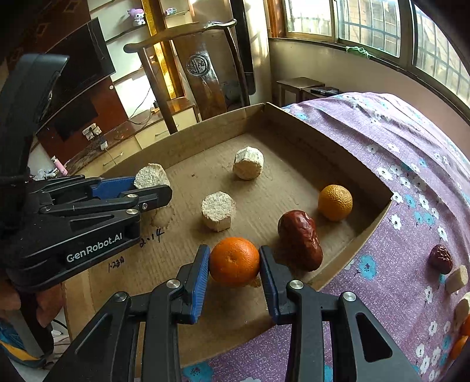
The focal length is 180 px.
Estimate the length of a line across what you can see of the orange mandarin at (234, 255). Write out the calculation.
True size ~ 3.2 cm
Edges: (234, 236), (234, 287)
Apparent size = 287 - 236 = 51 px
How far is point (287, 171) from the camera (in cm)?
18.7
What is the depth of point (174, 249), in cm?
14.7
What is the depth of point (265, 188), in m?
0.18
